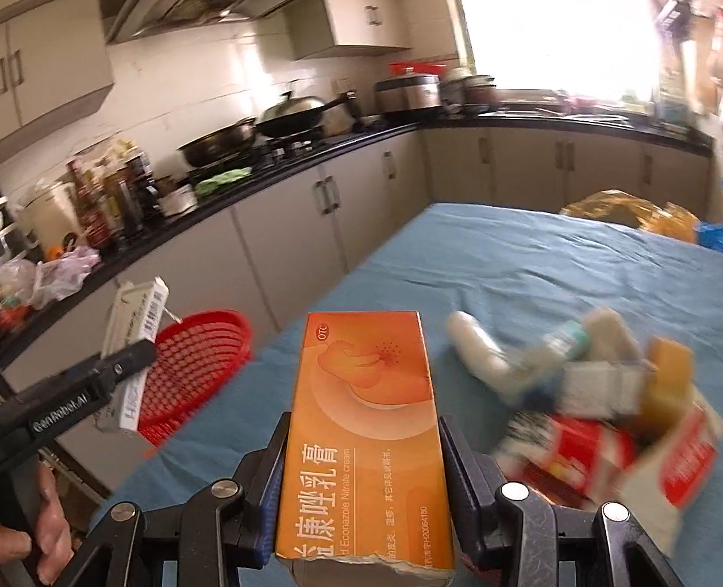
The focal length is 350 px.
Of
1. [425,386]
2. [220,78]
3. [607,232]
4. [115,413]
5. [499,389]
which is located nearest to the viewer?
[425,386]

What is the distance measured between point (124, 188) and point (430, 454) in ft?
3.24

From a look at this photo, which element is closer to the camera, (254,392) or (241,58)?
(254,392)

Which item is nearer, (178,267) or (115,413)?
(115,413)

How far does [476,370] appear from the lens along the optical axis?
0.860ft

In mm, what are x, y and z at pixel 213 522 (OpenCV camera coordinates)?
(-32, 48, 59)

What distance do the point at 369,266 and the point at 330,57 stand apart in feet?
6.19

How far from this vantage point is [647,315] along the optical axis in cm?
28.3

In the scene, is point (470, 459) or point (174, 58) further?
point (174, 58)

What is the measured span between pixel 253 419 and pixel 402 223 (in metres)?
1.50

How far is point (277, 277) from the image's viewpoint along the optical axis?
1.14 metres

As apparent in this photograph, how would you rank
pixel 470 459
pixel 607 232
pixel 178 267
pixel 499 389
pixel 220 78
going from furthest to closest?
pixel 220 78
pixel 178 267
pixel 607 232
pixel 499 389
pixel 470 459

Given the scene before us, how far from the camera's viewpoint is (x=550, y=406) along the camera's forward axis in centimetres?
21.4

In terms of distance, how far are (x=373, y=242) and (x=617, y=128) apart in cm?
122.5

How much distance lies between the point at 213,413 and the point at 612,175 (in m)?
1.65

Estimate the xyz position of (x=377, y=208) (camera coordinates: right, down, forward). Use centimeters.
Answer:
(6.8, -37.1, 150.8)

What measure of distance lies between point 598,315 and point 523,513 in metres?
0.23

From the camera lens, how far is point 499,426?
22.8 centimetres

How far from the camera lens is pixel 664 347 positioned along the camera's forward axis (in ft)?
0.55

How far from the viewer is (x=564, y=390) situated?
194 millimetres

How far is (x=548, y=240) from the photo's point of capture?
0.45 m

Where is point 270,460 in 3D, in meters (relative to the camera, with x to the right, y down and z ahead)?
(-0.025, 0.044, 0.084)

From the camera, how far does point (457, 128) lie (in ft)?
5.12
